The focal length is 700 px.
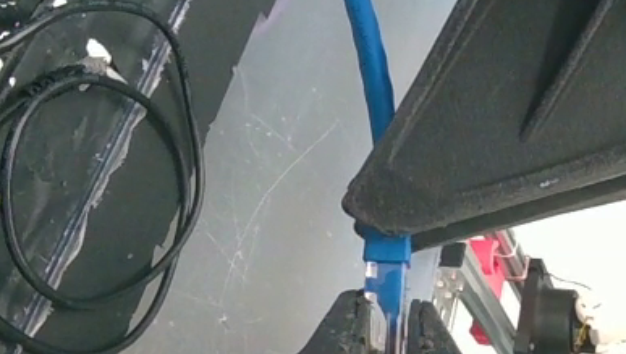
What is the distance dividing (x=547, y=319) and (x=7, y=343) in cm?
80.9

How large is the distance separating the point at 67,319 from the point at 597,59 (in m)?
0.292

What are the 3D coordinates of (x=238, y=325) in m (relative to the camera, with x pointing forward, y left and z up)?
(0.458, 0.047, -0.097)

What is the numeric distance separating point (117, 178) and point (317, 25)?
0.237 metres

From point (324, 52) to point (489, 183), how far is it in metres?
0.442

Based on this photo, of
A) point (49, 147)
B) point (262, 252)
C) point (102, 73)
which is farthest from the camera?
point (262, 252)

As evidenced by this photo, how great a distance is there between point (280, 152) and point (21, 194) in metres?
0.205

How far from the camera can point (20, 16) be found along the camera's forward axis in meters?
0.333

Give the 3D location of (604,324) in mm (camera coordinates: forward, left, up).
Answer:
(965, -424, -213)

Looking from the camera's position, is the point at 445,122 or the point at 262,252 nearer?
the point at 445,122

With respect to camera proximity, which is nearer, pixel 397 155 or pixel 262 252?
pixel 397 155

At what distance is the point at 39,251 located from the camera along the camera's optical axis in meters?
0.338

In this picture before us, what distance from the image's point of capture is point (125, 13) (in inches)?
15.26

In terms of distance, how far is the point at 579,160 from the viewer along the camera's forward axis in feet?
0.404

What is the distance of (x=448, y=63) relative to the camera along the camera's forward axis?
0.436 ft

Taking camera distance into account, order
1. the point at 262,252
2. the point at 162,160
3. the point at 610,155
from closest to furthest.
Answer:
the point at 610,155 < the point at 162,160 < the point at 262,252

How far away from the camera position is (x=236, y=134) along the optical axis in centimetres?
46.3

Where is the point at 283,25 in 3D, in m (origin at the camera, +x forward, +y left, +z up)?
(0.510, 0.019, 0.107)

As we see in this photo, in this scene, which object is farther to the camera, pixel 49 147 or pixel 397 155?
pixel 49 147

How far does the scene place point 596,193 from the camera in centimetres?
14.6

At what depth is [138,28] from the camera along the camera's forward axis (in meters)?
0.394

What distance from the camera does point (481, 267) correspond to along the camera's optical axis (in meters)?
0.841

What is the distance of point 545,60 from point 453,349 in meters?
0.059
